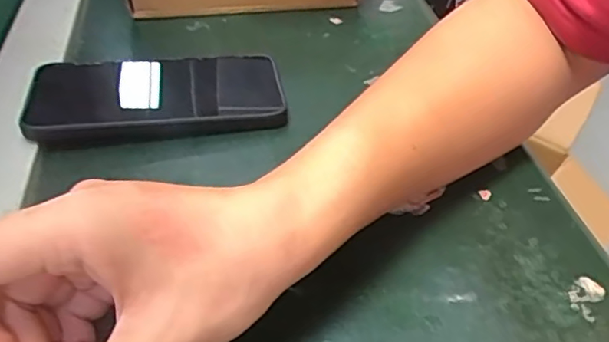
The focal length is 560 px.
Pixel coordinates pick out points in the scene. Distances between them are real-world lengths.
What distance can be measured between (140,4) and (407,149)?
0.283 meters

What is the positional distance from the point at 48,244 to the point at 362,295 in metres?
0.144

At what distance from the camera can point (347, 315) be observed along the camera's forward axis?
0.261 m

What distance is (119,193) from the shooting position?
0.667ft

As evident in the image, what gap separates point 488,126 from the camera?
309 millimetres

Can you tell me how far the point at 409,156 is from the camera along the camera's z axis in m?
0.271

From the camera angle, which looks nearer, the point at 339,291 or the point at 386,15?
the point at 339,291

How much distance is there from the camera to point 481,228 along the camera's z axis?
0.997ft

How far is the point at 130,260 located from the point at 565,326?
0.637 feet

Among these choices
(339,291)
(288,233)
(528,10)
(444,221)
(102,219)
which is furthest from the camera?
(528,10)

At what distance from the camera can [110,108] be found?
0.363 meters

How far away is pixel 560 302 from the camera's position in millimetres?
267

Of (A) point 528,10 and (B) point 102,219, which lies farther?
(A) point 528,10

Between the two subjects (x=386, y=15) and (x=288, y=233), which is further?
(x=386, y=15)

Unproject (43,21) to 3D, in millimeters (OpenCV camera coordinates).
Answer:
(-201, -115, 434)

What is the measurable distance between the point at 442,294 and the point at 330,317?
0.182ft

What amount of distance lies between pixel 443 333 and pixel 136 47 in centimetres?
32.1

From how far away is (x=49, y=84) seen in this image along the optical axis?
367 millimetres

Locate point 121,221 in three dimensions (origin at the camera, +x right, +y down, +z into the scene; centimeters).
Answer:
(-6.4, 1.8, 19.7)

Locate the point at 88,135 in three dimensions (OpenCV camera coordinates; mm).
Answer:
(-130, -21, 339)

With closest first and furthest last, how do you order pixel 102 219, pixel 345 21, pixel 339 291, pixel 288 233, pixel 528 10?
pixel 102 219, pixel 288 233, pixel 339 291, pixel 528 10, pixel 345 21

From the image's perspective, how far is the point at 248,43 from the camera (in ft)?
1.501

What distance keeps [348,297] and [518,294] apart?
0.081 metres
